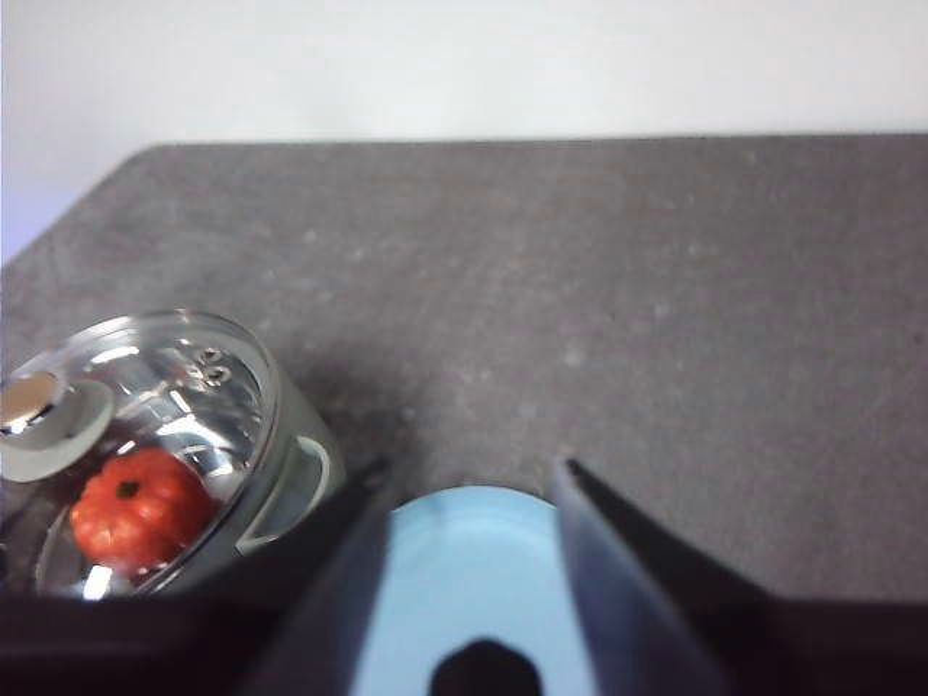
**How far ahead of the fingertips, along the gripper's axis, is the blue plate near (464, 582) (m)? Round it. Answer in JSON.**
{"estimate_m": 0.23}

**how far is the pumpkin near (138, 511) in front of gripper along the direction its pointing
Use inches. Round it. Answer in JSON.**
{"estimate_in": 9}

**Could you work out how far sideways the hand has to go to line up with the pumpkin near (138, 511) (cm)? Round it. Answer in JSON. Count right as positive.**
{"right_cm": -21}

